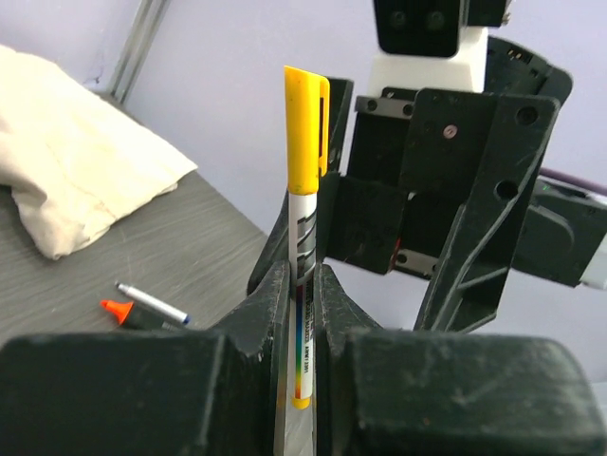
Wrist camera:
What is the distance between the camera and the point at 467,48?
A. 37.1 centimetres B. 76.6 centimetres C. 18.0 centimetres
C.
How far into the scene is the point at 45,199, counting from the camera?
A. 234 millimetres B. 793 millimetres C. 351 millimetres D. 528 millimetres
C.
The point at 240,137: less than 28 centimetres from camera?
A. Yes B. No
B.
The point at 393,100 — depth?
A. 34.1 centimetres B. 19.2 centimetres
B.
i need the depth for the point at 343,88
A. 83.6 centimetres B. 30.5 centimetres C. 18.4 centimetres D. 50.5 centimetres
C.
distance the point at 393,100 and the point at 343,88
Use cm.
2.8 centimetres
